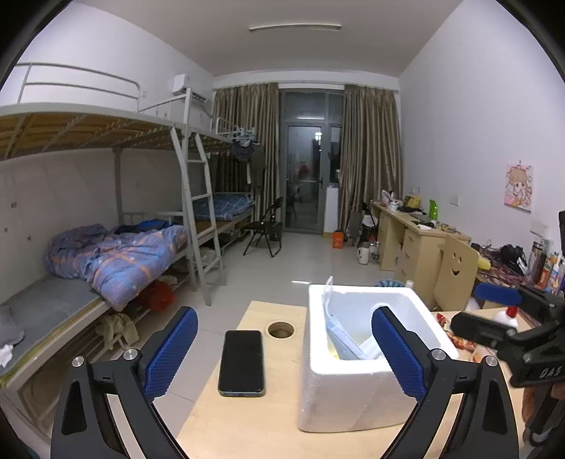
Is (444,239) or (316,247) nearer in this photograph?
(444,239)

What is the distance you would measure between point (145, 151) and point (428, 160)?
11.618 ft

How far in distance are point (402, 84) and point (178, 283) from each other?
438.2 cm

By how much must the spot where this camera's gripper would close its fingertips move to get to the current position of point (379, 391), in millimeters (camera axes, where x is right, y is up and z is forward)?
(101, -120, 47)

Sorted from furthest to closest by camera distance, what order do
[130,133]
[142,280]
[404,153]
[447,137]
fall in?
[404,153] > [447,137] > [130,133] > [142,280]

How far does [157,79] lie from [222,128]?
5.248ft

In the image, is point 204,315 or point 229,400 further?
point 204,315

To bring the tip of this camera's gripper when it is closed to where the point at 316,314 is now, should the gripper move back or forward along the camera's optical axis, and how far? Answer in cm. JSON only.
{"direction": "forward", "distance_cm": 13.2}

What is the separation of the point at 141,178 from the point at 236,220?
1421 millimetres

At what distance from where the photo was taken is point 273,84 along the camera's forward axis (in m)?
3.042

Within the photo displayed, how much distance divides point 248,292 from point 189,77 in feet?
10.101

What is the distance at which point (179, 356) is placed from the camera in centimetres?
8.4

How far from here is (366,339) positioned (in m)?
0.336

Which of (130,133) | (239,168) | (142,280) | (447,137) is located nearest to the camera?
(142,280)

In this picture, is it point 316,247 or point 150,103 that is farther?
point 316,247

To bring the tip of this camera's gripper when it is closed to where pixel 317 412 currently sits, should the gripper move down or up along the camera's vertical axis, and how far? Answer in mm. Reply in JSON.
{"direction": "down", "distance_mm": 161}

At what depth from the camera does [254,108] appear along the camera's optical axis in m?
3.199

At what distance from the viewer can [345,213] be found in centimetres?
345.9

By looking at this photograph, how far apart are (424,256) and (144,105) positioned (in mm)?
3366

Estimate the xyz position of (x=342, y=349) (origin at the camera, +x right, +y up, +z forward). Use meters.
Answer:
(0.080, -0.142, 0.266)

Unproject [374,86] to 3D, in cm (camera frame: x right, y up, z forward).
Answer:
(157.6, 276.1, 278.5)

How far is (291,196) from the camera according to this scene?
12.431ft

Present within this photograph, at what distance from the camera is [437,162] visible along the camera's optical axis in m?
1.949

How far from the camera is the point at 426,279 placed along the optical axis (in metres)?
1.519

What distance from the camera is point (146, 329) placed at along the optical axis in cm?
131.2

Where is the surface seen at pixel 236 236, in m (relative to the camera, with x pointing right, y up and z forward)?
(-0.716, 0.143, 3.197)

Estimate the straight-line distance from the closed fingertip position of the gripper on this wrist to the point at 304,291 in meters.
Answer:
1.969
